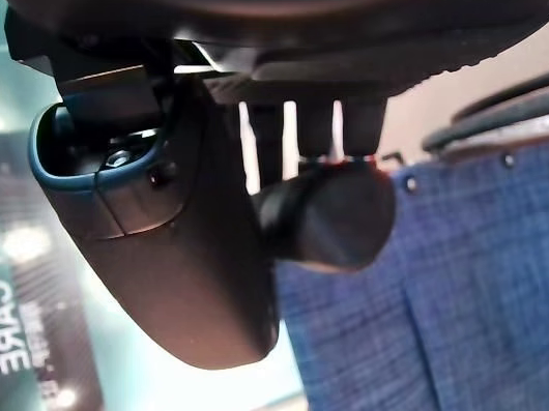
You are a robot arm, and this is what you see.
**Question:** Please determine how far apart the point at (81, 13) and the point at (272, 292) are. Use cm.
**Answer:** 7.1

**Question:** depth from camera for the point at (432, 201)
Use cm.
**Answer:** 27.8

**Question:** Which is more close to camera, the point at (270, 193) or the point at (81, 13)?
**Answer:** point at (81, 13)

